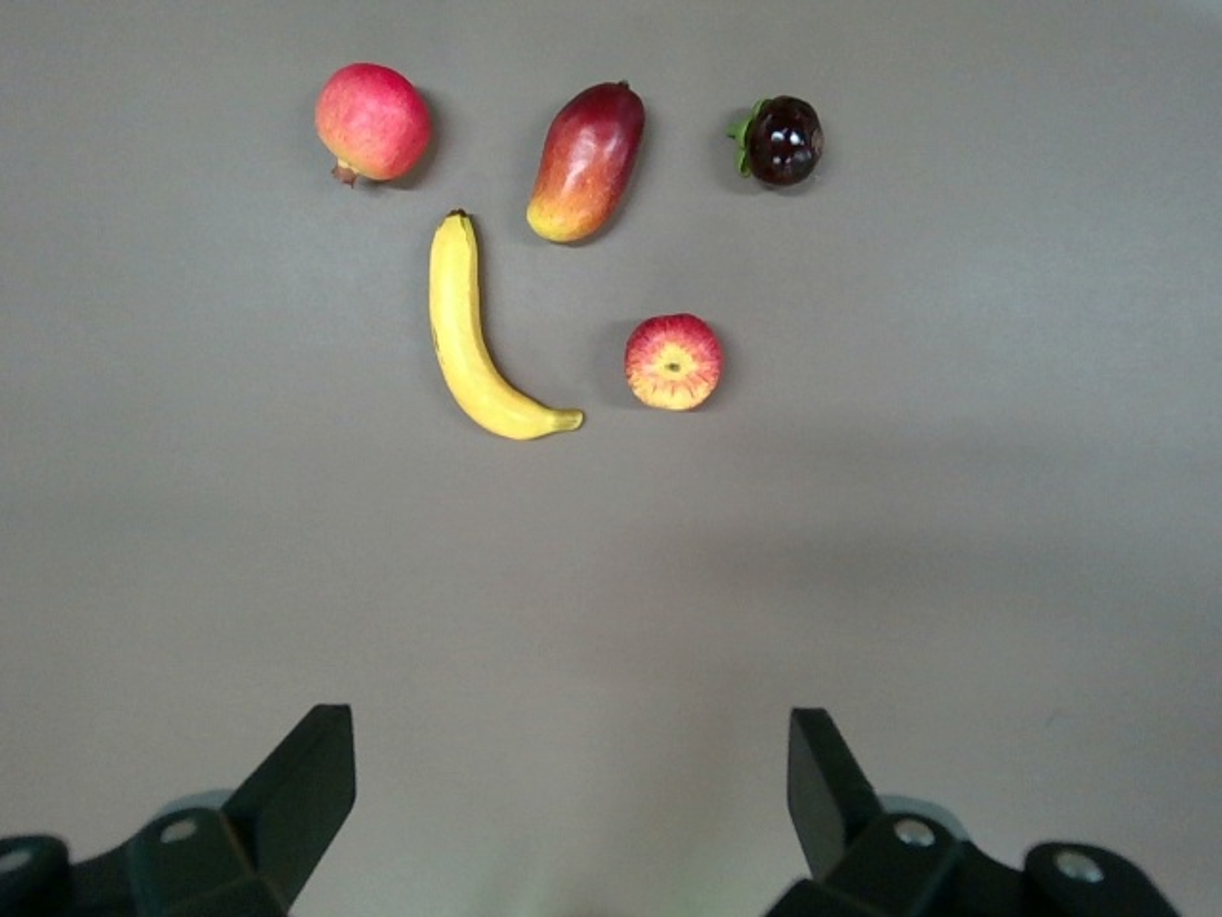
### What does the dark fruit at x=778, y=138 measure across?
roughly 5.7 cm

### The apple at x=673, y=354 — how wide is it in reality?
roughly 7.1 cm

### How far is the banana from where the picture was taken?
roughly 58.7 cm

